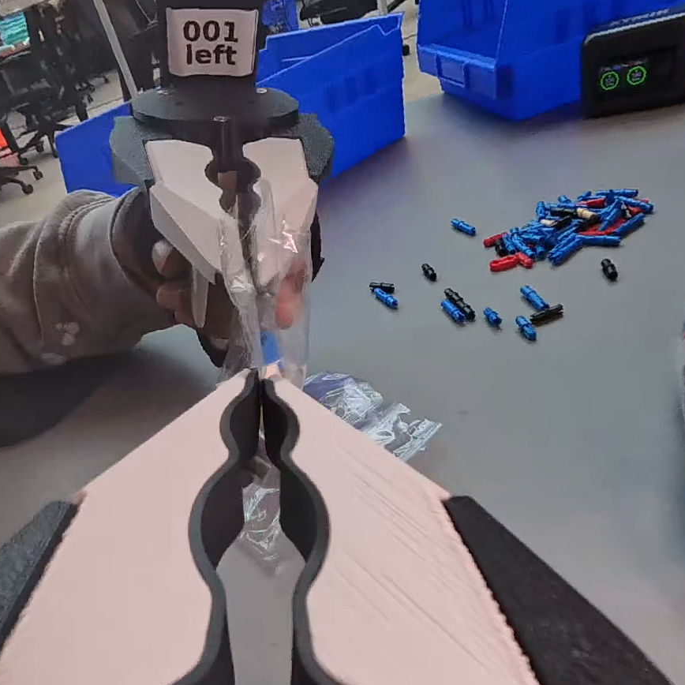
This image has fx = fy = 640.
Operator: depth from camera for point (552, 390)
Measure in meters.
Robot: 0.296
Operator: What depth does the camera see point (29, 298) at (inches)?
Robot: 14.9
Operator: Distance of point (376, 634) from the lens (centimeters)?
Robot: 7.1
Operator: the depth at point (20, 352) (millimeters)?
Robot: 391
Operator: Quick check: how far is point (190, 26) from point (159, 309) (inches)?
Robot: 5.9
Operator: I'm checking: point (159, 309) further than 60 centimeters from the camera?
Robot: no
